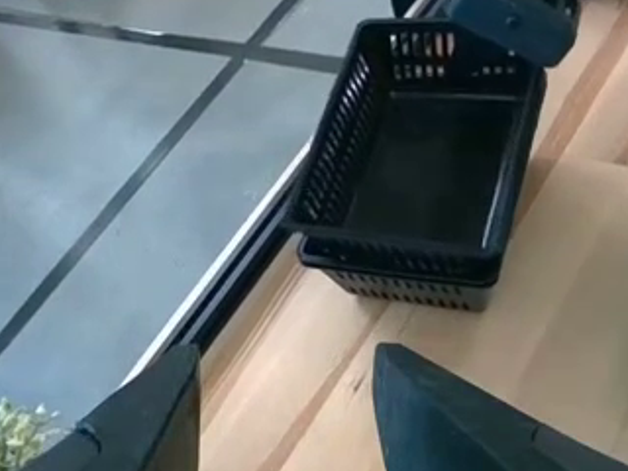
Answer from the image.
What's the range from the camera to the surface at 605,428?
approximately 32.4 cm
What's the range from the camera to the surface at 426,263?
approximately 35.2 cm
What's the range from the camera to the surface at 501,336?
approximately 37.1 cm
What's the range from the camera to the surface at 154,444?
approximately 6.6 cm
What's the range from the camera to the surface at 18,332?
approximately 185.0 cm
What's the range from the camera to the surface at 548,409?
approximately 33.9 cm
